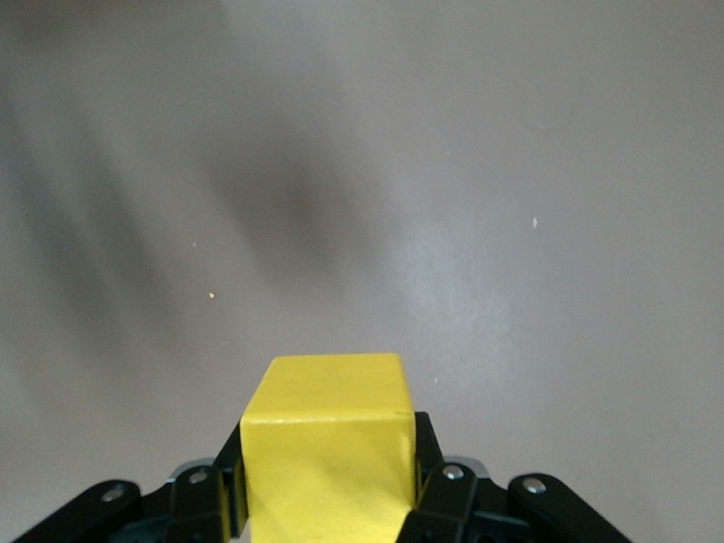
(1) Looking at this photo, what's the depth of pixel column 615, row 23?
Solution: 32.6 centimetres
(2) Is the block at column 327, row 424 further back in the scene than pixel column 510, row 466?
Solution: nope
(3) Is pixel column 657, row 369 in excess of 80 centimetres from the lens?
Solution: nope
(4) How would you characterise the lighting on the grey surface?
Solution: The lighting is uneven, with soft dark shadows and a diffuse bright reflection.
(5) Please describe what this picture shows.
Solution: The picture shows a yellow block-like object between the black jaws of a gripper, against a plain grey surface with a few tiny specks on it.
